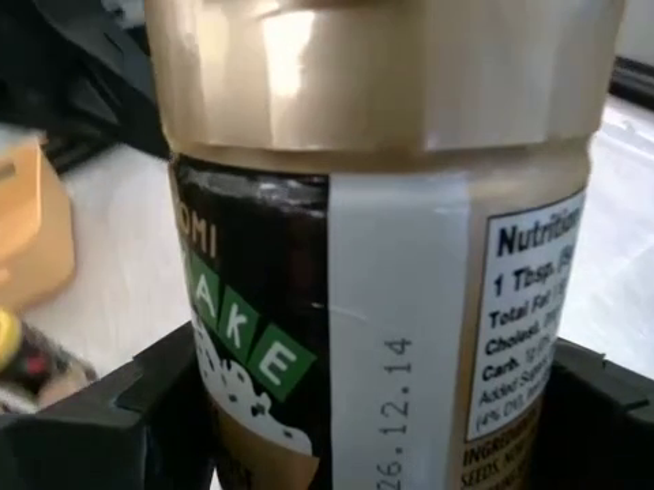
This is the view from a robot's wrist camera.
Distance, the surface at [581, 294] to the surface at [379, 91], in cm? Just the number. 37.0
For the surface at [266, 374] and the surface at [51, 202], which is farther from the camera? surface at [51, 202]
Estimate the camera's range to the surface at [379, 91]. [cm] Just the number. 4.8
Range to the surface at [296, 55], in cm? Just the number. 4.8
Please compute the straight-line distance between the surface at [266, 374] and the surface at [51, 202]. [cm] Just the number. 53.7
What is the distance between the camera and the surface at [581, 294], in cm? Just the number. 35.5
